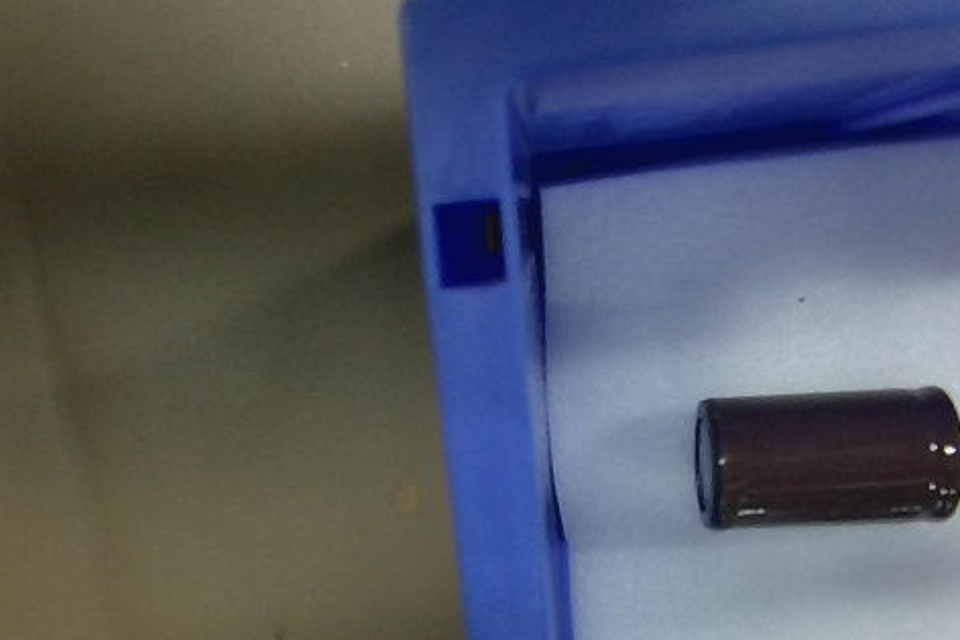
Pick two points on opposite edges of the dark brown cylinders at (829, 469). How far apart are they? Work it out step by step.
Actual size ≈ 2.8 cm
Edges: (826, 393), (832, 523)
Size in the image = √((832 − 826)² + (523 − 393)²) = 130 px
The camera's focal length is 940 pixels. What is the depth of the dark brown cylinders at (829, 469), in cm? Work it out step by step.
Depth = focal length × actual size / size in the image = 940 × 2.8 / 130 = 20.2 cm
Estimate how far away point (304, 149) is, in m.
0.242
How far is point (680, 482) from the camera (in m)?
0.227
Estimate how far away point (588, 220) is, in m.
0.213
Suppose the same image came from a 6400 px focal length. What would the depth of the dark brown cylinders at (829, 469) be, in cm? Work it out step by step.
Depth = focal length × actual size / size in the image = 6400 × 2.8 / 130 = 137.8 cm
